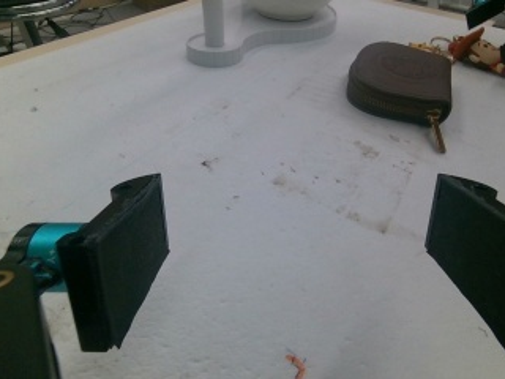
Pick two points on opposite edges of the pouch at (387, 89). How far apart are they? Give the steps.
Real span ≈ 8.3 cm
Opposite edges: (348, 83), (452, 101)
Span in the image = √((452 − 348)² + (101 − 83)²) = 106 px
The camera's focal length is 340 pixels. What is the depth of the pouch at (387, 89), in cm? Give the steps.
Depth = focal length × real span ÷ span in the image = 340 × 8.3 ÷ 106 = 26.6 cm
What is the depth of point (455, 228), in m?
0.093
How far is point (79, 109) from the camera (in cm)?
27.1
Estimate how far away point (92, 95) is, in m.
0.288
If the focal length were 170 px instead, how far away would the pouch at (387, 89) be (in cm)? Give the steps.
Depth = focal length × real span ÷ span in the image = 170 × 8.3 ÷ 106 = 13.3 cm
